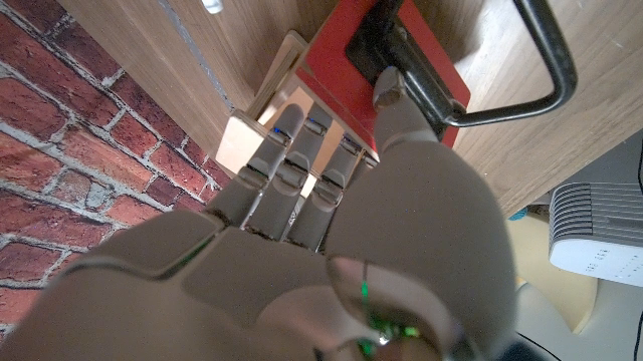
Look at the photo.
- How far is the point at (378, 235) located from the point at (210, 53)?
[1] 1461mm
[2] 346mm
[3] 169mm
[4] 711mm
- 2
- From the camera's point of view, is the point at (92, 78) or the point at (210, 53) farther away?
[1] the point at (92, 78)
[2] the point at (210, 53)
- 1
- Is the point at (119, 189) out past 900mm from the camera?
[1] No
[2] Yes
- 1
